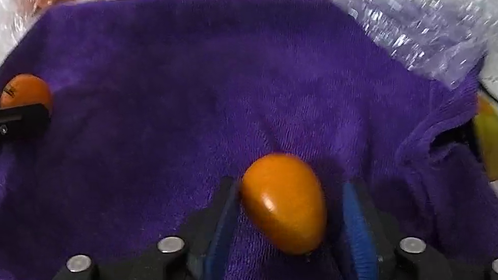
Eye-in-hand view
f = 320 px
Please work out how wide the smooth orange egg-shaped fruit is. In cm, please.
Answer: 4.0 cm
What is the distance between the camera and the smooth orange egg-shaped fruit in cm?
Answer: 10.4 cm
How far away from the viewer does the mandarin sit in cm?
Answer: 15.1 cm
